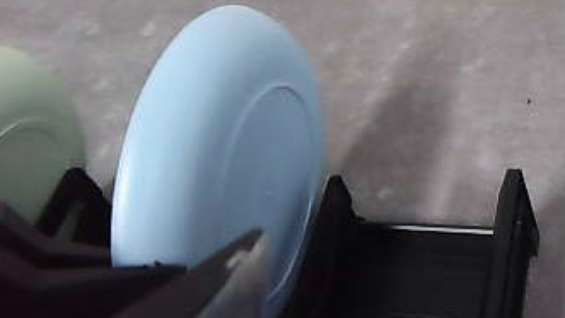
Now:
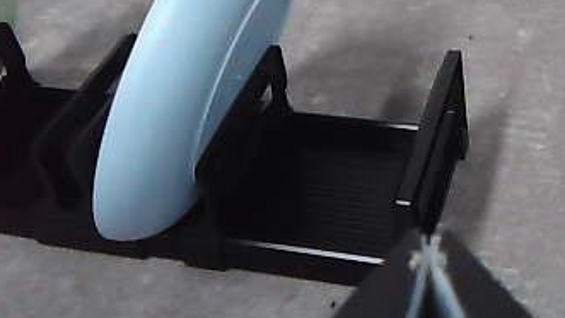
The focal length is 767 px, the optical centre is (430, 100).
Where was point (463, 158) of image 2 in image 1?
[536, 254]
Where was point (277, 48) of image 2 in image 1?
[337, 178]
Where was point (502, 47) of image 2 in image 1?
[562, 110]
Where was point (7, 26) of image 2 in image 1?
[78, 168]
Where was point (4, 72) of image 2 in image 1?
[85, 207]
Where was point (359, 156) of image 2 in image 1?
[432, 262]
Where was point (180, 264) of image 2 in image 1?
out of view
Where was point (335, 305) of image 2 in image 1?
out of view
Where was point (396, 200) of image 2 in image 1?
out of view
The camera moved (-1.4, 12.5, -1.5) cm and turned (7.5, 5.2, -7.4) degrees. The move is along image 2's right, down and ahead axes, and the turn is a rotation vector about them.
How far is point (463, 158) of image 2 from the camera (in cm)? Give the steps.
Match in image 1: (536, 254)
Lens distortion: small
With the camera's turn undone = (536, 254) rotated by (-7.5, -5.2, 7.4) degrees = (441, 369)
Shift in y = 369 − 158 = 211 px
Pixels from centre = 369 − 100 = 269 px
Depth = (focal length × move down − pixels from centre × move ahead) / shift = (767 × 12.5 − 269 × (-1.5)) / 211 = (9587.5 − (-403.5)) / 211 = 9991 / 211 = 47.4 cm
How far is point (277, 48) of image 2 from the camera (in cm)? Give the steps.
Match in image 1: (337, 178)
Lens distortion: small
With the camera's turn undone = (337, 178) rotated by (-7.5, -5.2, 7.4) degrees = (246, 265)
Shift in y = 265 − 48 = 217 px
Pixels from centre = 265 − 100 = 165 px
Depth = (focal length × move down − pixels from centre × move ahead) / shift = (767 × 12.5 − 165 × (-1.5)) / 217 = (9587.5 − (-247.5)) / 217 = 9835 / 217 = 45.3 cm
